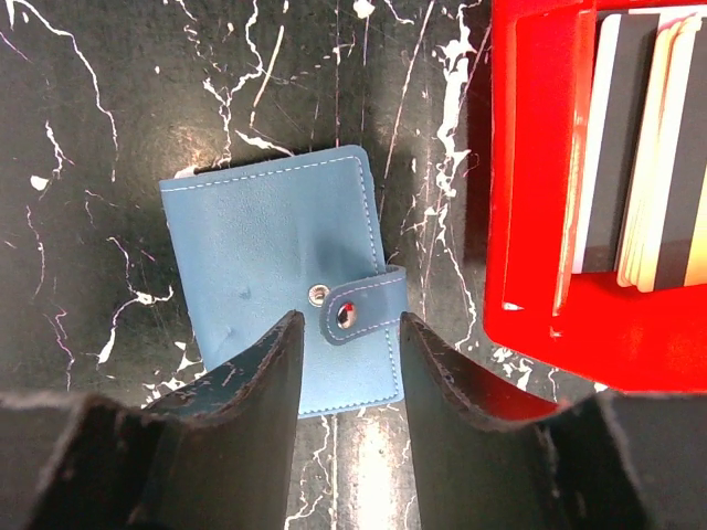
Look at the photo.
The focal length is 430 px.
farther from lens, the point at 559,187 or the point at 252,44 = point at 252,44
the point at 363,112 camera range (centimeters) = 15.9
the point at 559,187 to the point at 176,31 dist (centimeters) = 13.6
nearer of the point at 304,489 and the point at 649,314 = point at 649,314
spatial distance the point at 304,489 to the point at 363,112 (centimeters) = 18.3
